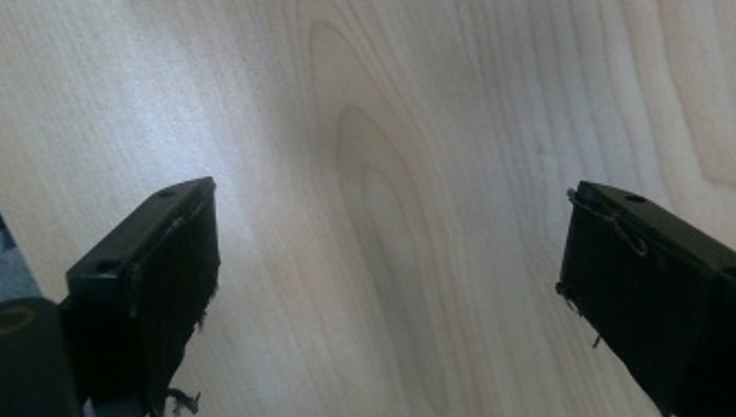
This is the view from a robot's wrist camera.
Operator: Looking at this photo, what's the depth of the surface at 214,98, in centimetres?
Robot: 15.7 cm
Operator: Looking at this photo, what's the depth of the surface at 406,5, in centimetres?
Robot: 15.6 cm
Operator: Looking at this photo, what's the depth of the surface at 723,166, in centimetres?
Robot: 18.2 cm
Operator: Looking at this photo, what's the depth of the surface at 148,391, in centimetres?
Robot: 7.1 cm
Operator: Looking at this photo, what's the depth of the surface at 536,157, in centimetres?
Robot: 17.4 cm
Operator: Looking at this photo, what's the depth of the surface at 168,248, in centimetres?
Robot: 7.7 cm
